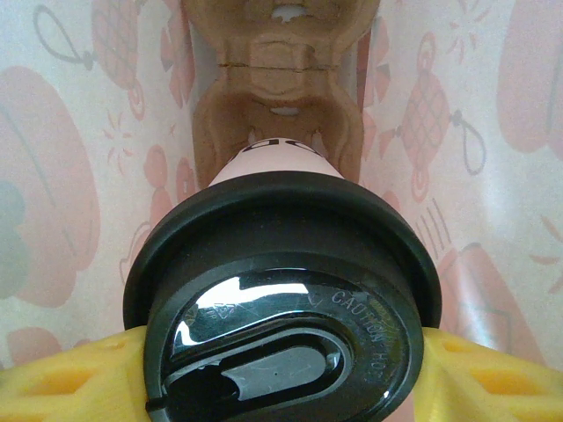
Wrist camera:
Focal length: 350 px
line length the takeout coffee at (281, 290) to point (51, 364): 5cm.
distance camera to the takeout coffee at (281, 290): 7cm.
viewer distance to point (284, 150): 13cm.
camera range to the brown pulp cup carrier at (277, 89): 21cm.
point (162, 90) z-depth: 17cm.
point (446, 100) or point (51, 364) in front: Point (51, 364).
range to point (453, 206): 12cm.
